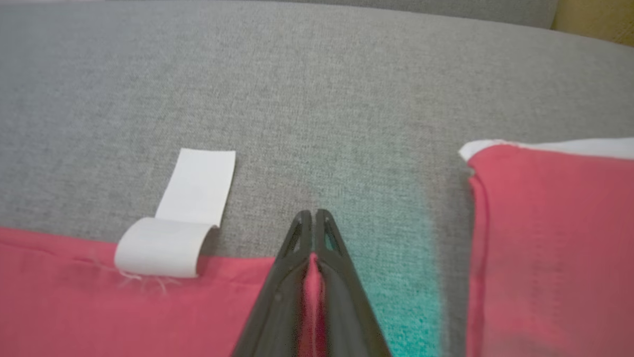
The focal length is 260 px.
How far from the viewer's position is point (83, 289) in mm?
81

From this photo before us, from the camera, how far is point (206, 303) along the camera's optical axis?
8.2 centimetres

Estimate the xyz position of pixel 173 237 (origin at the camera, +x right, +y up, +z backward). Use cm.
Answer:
(-4.8, -2.0, -8.4)

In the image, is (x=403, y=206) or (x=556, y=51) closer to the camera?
(x=403, y=206)

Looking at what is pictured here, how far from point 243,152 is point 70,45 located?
0.144 metres

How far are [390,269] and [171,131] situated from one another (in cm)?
11.2

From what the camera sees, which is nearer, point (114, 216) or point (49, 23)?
point (114, 216)

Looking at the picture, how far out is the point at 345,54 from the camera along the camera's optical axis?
0.157 meters

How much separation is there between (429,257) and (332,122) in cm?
7.3

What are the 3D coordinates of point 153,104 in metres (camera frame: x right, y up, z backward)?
(-0.081, 0.037, -0.129)

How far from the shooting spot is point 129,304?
0.261ft

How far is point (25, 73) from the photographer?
0.458 ft

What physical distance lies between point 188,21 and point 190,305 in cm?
17.4

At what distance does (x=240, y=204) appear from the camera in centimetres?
10.3

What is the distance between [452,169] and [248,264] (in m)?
0.095

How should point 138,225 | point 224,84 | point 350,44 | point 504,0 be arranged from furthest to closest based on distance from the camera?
point 504,0
point 350,44
point 224,84
point 138,225

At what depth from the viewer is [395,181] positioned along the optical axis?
4.41 inches

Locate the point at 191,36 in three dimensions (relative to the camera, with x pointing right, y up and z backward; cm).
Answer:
(-7.7, 8.7, -16.2)

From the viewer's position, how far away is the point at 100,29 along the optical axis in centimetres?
16.5

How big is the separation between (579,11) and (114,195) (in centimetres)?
47.6

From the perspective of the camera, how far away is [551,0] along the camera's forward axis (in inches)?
11.23

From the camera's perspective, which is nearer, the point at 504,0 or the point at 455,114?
the point at 455,114

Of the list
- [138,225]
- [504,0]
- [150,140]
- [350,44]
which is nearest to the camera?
[138,225]
